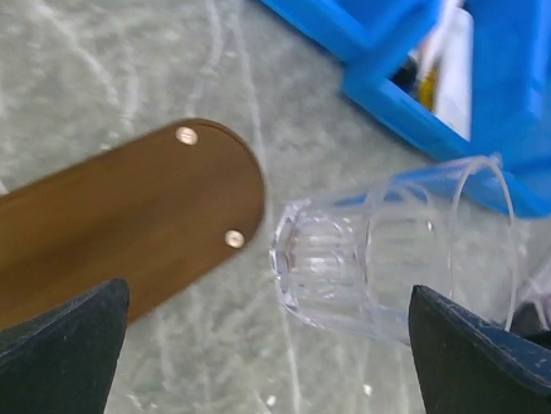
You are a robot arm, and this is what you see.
### The point at (213, 4) and the point at (493, 395): which of them is farther from the lens? Reply in plain English.
The point at (213, 4) is further away.

### please estimate depth for the point at (180, 100)
Reply in plain English.
Roughly 37.1 centimeters from the viewpoint.

### What distance is the point at (374, 29) from the camera at? Reply in plain English.
Depth: 40.4 centimeters.

### How far is the point at (315, 346) from where the picture was taken? Reply in plain English.
Somewhere near 41.2 centimeters.

### Estimate the camera's range to the point at (254, 101). Reply in plain English.
It's 41.0 centimeters away.

